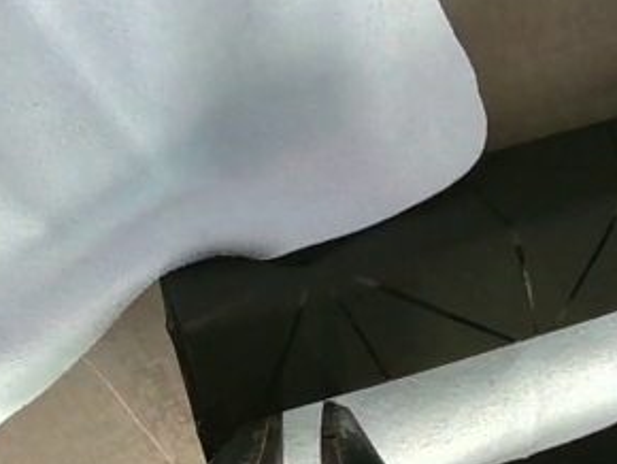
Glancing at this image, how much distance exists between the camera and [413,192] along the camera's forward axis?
0.495ft

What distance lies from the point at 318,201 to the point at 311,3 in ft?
0.111

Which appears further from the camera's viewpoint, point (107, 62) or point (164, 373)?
point (164, 373)

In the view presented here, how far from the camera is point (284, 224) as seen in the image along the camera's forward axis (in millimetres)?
146

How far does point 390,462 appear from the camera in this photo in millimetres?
165

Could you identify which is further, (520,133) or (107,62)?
(520,133)

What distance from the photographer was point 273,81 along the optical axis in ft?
0.446

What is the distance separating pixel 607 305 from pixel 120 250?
8.2cm

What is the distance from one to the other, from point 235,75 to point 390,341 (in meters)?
0.049

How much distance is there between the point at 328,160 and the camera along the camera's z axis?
146 millimetres

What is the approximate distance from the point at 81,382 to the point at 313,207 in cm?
5.4

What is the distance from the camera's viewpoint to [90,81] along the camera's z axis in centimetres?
12.7

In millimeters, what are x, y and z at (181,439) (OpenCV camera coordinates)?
(-26, 43, 168)

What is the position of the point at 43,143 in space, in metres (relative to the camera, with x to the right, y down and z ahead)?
(-0.041, -0.013, 0.130)

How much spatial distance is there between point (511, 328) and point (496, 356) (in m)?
0.030

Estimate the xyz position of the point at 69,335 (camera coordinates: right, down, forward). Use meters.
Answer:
(-0.043, 0.019, 0.147)

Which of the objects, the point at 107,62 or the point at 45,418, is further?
the point at 45,418

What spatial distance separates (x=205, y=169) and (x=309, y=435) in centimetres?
4.9

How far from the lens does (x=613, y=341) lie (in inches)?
6.65

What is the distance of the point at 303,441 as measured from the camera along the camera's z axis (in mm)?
145

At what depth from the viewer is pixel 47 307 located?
0.471ft
